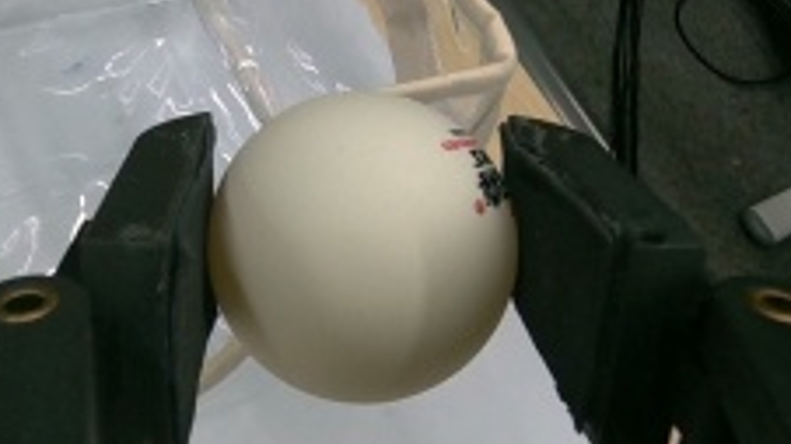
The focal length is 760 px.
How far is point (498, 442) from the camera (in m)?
0.346
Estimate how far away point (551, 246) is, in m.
0.086
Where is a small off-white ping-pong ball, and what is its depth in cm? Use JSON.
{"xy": [362, 222], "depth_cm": 8.8}
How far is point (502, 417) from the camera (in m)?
0.352
